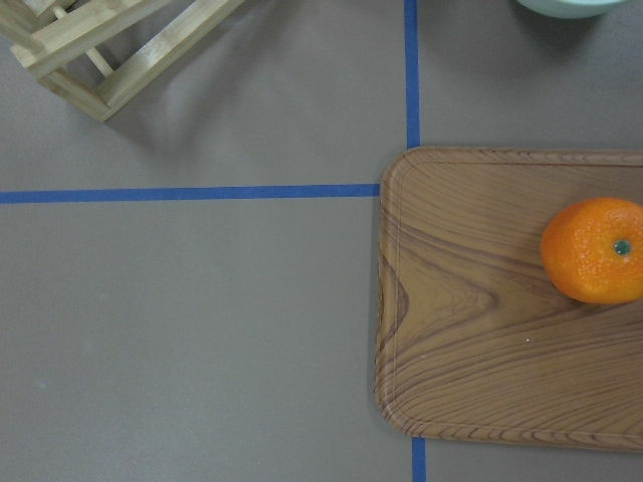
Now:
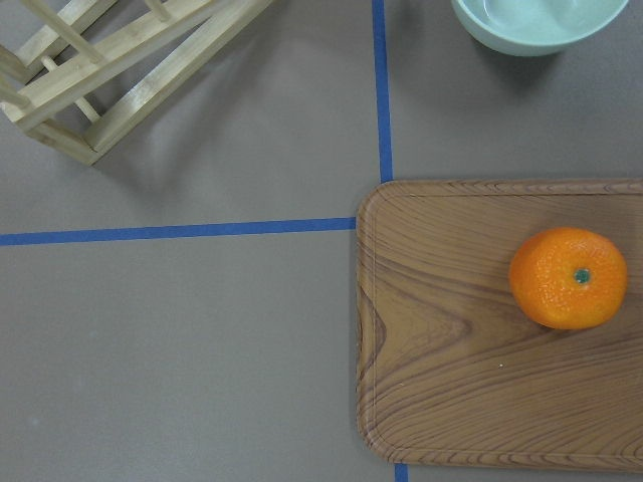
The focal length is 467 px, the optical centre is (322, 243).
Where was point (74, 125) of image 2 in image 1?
[87, 78]
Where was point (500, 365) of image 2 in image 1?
[527, 340]
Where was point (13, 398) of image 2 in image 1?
[20, 360]
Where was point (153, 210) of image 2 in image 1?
[167, 170]
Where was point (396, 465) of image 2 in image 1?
[413, 439]
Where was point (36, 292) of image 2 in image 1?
[45, 253]
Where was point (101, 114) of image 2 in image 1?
[115, 69]
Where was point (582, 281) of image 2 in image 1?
[622, 253]
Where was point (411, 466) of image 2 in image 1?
[429, 440]
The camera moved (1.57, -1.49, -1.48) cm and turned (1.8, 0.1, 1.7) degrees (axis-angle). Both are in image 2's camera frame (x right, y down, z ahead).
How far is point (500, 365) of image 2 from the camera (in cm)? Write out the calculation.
Match in image 1: (527, 340)
Lens distortion: small
With the camera's turn undone = (527, 340) rotated by (-1.8, -0.1, -1.7) degrees = (530, 349)
Parallax in x = 530 − 500 = 30 px
Pixels from centre = 530 − 322 = 208 px
Depth = (focal length × move right − pixels from centre × move ahead) ÷ parallax = (467 × 1.57 − 208 × (-1.48)) ÷ 30 = (733.19 − (-307.84)) ÷ 30 = 1041.03 ÷ 30 = 34.7 cm
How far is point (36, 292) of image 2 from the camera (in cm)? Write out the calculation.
Match in image 1: (45, 253)
Lens distortion: small
With the camera's turn undone = (45, 253) rotated by (-1.8, -0.1, -1.7) degrees = (44, 276)
Parallax in y = 276 − 292 = -16 px
Pixels from centre = 276 − 243 = 33 px
Depth = (focal length × move down − pixels from centre × move ahead) ÷ parallax = (467 × (-1.49) − 33 × (-1.48)) ÷ (-16) = (-695.83 − (-48.84)) ÷ (-16) = -646.99 ÷ (-16) = 40.4 cm
